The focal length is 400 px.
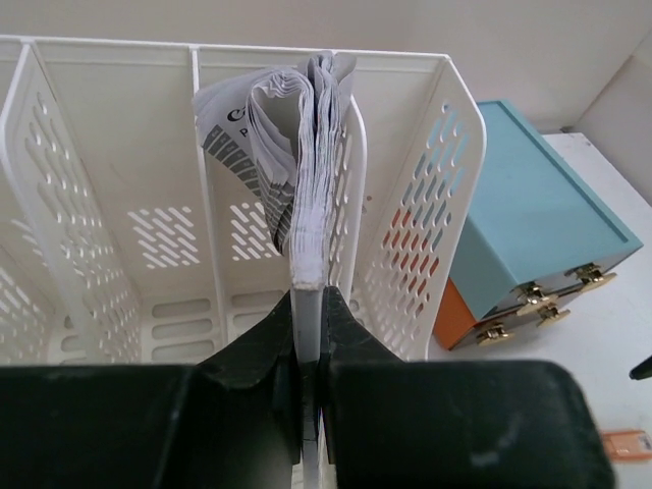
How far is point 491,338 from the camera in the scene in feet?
1.330

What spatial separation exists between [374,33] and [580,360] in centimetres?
46.6

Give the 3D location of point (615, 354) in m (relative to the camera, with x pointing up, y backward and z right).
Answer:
(-0.124, -0.472, 0.344)

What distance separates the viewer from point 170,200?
31.8cm

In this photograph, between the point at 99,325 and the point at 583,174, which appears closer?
the point at 99,325

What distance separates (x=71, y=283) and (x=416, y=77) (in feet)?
0.834

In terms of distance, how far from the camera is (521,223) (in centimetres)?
36.3

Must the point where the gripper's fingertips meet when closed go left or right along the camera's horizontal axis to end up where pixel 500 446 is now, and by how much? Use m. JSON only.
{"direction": "right", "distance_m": 0.019}

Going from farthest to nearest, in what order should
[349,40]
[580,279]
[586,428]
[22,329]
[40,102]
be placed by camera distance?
[349,40] > [580,279] > [22,329] > [40,102] > [586,428]

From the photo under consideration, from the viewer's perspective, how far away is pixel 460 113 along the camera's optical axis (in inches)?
10.08

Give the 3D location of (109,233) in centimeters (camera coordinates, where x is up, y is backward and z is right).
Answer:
(1.3, -31.6, -17.5)

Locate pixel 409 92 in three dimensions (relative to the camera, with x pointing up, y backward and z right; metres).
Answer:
(0.113, -0.284, 0.057)

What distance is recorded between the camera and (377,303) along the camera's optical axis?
42.8 cm

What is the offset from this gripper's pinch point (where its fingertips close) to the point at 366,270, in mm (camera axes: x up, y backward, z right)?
(-6, -298, 48)

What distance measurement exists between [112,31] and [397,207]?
0.347 m

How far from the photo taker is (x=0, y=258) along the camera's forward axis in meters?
0.304

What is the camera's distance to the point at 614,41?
2.045 ft

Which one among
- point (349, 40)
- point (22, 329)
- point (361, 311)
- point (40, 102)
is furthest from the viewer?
point (349, 40)

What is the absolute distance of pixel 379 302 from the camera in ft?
1.386

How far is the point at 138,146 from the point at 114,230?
0.093 m

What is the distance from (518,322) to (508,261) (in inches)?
5.42

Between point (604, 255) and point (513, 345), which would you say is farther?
point (513, 345)

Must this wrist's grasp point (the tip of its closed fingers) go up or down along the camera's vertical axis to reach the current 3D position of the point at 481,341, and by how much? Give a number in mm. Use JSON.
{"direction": "down", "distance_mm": 78}

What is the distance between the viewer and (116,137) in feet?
0.857

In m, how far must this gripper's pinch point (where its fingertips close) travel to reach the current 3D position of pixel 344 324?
0.049

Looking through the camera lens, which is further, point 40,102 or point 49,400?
point 40,102

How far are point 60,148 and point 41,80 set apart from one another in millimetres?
36
